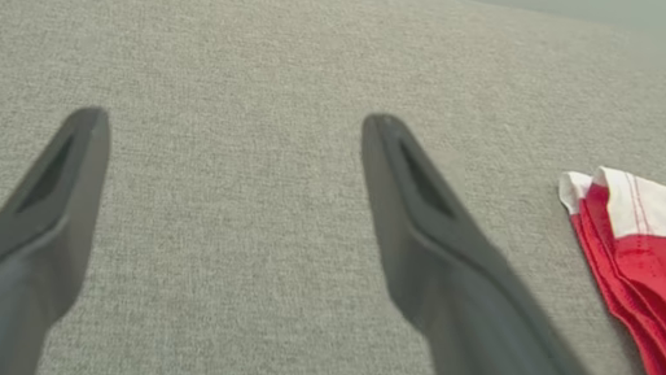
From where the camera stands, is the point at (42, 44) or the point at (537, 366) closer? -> the point at (537, 366)
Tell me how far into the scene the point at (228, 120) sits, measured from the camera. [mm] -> 300 millimeters
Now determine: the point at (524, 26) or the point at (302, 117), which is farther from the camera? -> the point at (524, 26)
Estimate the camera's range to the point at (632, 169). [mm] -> 381 millimeters
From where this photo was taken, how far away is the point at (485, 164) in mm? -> 339 millimeters
